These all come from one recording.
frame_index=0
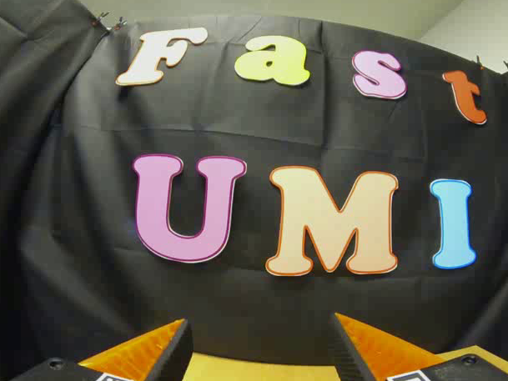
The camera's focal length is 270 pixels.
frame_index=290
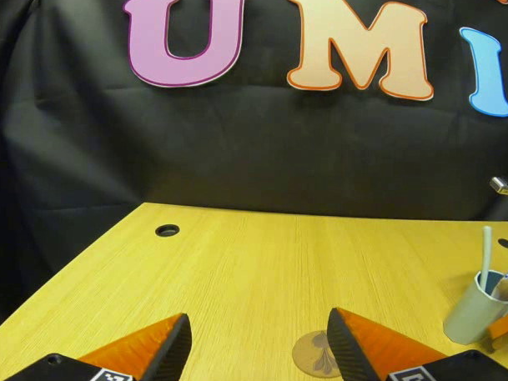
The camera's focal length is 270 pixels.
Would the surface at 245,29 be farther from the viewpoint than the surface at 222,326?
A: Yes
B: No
A
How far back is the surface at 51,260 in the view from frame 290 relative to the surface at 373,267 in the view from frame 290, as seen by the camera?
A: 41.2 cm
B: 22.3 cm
B
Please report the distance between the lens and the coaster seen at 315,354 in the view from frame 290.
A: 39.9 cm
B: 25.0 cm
B
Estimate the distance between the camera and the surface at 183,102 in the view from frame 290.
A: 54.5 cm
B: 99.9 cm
A
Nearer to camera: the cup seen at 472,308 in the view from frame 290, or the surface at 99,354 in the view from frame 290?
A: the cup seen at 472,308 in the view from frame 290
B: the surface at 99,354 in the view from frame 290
B
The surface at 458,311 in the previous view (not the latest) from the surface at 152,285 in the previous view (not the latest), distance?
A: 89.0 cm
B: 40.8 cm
A
